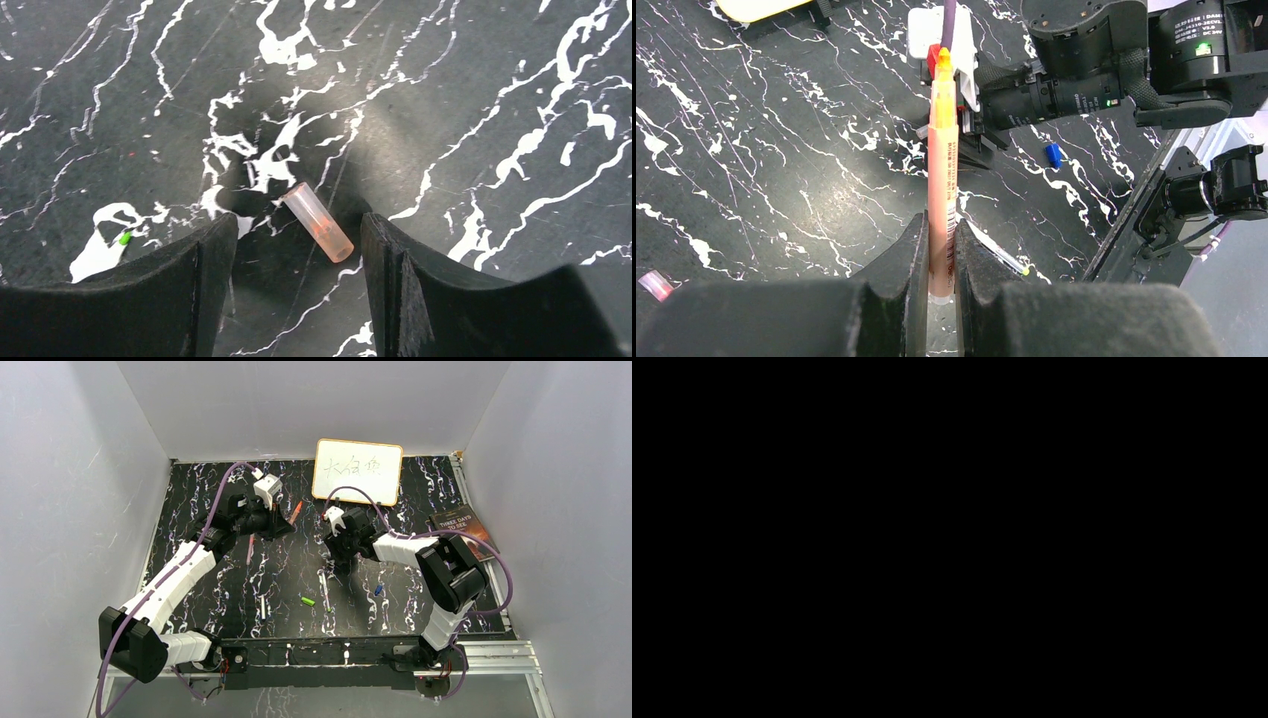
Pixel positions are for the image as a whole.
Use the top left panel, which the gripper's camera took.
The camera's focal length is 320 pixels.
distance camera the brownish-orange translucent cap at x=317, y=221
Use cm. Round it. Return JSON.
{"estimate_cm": 15}
